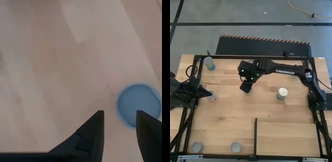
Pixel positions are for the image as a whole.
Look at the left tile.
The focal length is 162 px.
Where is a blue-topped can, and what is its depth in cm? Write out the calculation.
Pixel: (139, 104)
Endpoints: (117, 113), (159, 94)
Size in the image = √((159 - 117)² + (113 - 94)²) = 46 px
True size ≈ 6.3 cm
Depth = focal length × true size / size in the image = 162 × 6.3 / 46 = 22.2 cm
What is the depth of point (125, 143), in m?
0.262
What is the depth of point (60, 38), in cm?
28.1
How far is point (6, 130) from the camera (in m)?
0.309
